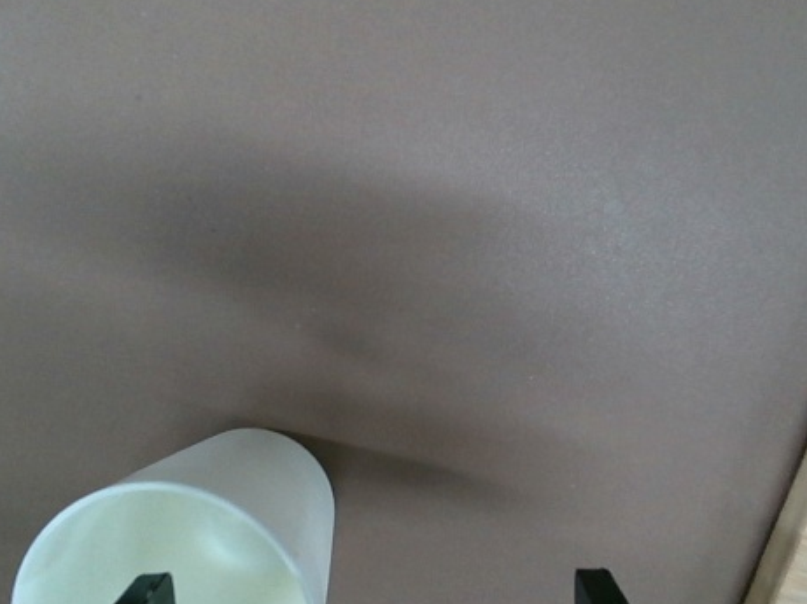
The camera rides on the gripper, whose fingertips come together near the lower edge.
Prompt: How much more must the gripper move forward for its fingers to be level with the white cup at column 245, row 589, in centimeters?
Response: around 6.0 cm

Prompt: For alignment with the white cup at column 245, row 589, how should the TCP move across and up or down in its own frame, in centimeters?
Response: left by 4.7 cm; down by 3.3 cm

